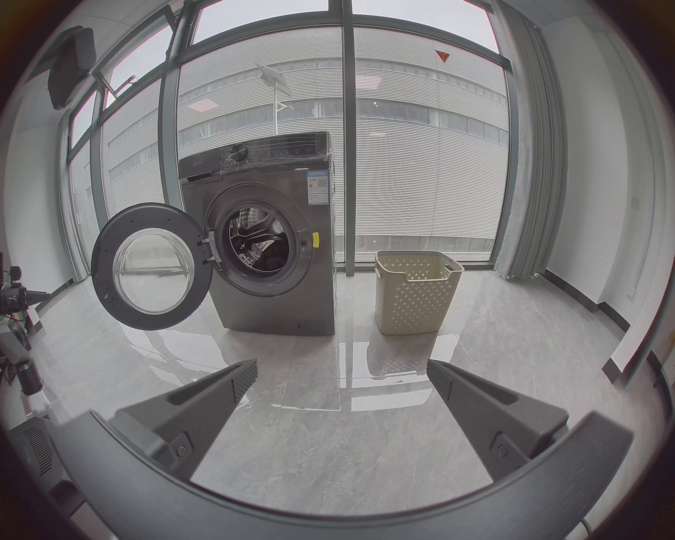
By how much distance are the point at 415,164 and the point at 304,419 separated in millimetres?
1557

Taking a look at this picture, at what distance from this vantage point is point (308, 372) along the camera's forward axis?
2.181 feet

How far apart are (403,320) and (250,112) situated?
1674mm

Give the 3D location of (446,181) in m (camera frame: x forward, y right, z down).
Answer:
(1.195, 0.828, -0.673)

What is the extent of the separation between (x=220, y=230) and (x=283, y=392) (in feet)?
2.16

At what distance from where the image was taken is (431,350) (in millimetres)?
738

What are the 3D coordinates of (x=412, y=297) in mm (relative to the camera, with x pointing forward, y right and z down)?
(734, 312, 120)

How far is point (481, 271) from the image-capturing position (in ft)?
4.77

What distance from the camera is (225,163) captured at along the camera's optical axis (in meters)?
0.50

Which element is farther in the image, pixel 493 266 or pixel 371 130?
pixel 493 266

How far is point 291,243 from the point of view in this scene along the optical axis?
638 mm

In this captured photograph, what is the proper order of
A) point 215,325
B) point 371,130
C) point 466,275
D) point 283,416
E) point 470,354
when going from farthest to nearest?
1. point 466,275
2. point 371,130
3. point 215,325
4. point 470,354
5. point 283,416

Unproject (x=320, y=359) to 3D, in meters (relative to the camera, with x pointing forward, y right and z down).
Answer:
(0.723, -0.076, 0.385)

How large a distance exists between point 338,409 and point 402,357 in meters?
0.35

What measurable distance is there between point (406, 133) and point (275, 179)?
1.06 m

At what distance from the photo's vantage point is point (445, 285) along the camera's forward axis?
0.71m

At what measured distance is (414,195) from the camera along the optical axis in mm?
1247

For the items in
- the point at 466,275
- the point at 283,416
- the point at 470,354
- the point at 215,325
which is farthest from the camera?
the point at 466,275

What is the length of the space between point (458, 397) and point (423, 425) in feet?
2.06

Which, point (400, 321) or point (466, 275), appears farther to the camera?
point (466, 275)

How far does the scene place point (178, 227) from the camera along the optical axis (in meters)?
0.50

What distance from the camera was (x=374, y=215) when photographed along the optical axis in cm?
131.0

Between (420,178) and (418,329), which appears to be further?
(420,178)
